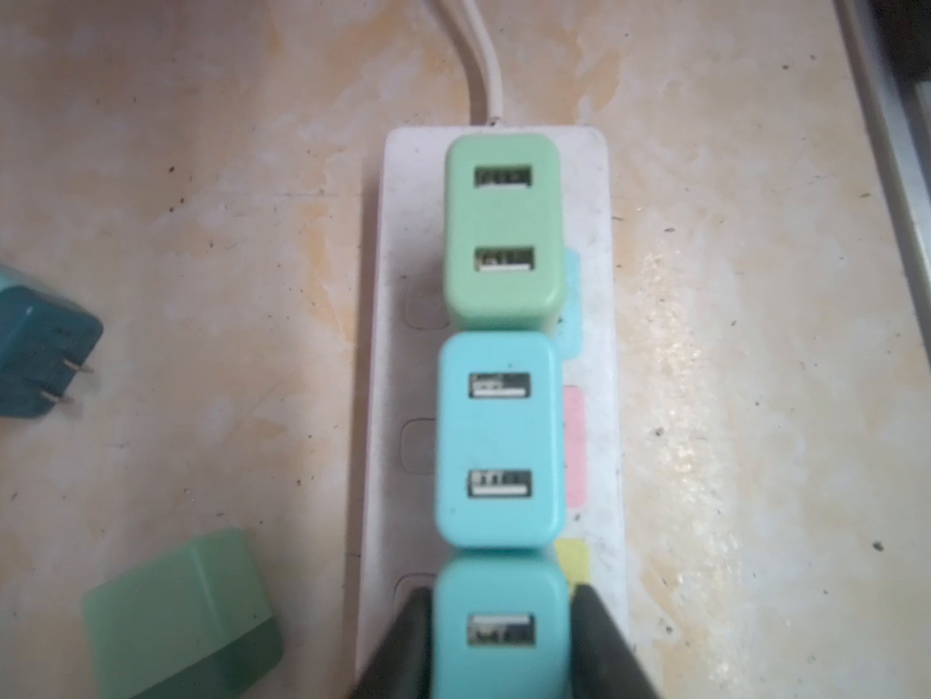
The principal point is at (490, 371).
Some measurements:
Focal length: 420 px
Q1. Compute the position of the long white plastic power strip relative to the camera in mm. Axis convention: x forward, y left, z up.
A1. (131, 33, 2)

